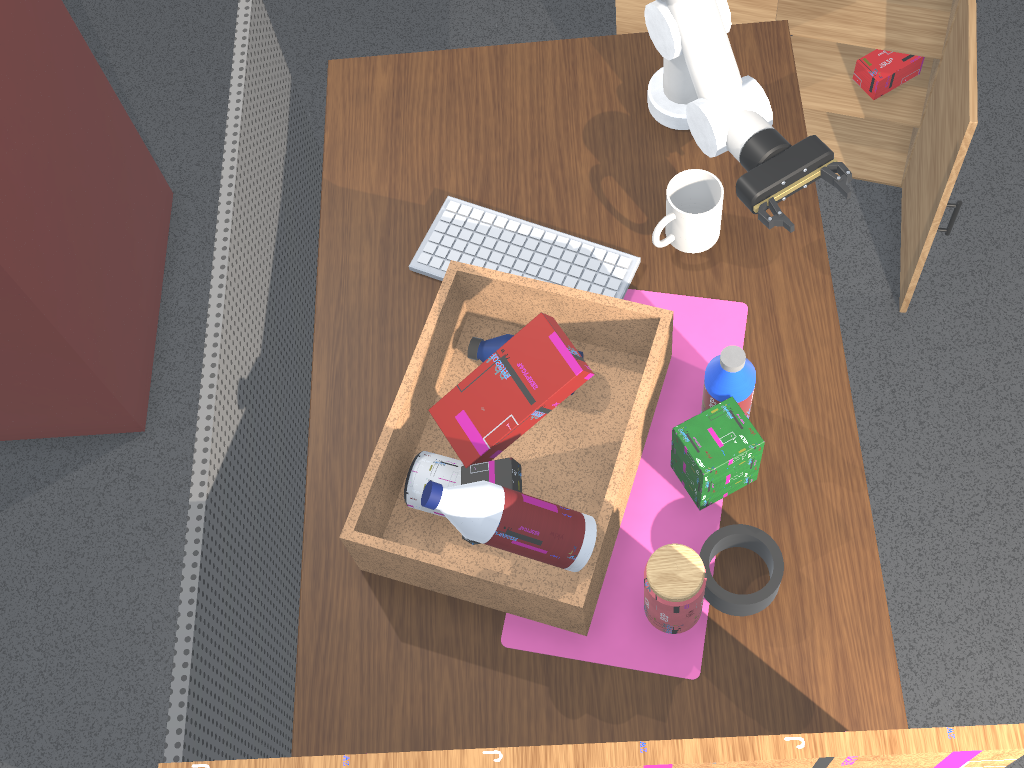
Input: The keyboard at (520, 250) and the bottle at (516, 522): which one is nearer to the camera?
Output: the bottle
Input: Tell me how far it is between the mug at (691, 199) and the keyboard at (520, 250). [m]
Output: 0.25 m
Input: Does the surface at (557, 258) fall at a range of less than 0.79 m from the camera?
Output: no
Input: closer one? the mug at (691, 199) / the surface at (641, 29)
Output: the mug at (691, 199)
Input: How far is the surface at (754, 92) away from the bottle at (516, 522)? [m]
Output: 0.70 m
